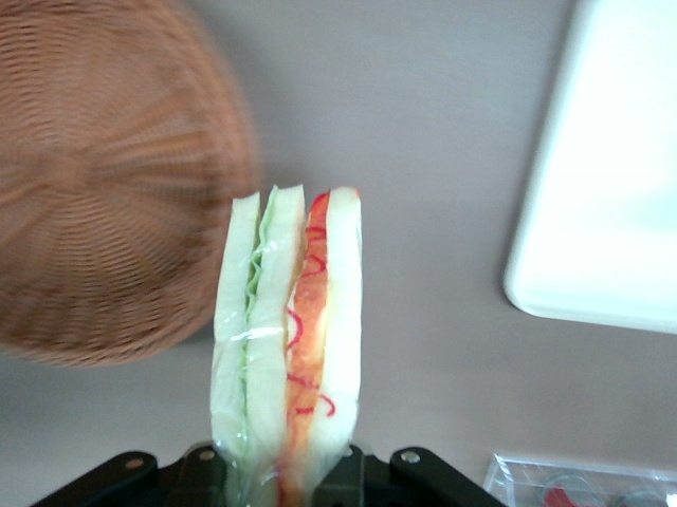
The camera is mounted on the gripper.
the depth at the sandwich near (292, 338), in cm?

11.2 cm

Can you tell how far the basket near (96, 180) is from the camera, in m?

0.318 m

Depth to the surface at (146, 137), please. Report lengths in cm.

30.8 cm

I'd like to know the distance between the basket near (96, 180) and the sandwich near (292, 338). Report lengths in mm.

284 mm

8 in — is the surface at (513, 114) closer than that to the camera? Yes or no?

no

